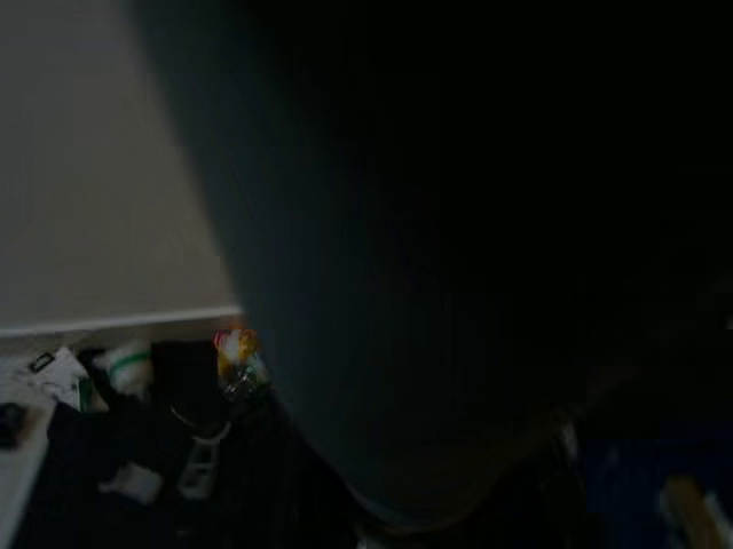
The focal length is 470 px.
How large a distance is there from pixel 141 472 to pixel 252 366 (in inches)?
9.86

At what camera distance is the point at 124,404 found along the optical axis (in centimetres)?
85.1

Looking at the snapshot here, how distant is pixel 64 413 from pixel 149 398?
0.577 feet

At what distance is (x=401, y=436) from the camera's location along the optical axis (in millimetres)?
110

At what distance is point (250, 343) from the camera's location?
0.822m

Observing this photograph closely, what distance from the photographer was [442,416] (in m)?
0.117

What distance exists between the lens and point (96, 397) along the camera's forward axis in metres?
0.835

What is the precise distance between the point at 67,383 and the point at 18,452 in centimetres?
14.5

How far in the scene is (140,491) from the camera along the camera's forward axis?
0.758 m

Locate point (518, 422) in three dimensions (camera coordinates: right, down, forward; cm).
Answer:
(3.6, 3.7, 11.2)

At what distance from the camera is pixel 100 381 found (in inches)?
33.51

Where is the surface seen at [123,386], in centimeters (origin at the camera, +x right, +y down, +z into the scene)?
(-43.6, 20.3, 81.8)

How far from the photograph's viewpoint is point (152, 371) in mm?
853

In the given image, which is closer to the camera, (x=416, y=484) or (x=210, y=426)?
(x=416, y=484)

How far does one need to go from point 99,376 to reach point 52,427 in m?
0.130

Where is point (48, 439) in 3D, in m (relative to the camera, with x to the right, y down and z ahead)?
(-0.586, 0.308, 0.844)

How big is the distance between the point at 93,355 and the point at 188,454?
31.2cm

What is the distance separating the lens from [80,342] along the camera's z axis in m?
0.903

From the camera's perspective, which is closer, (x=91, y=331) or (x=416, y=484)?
(x=416, y=484)

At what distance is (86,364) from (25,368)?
121 mm

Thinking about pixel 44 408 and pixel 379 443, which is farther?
pixel 44 408
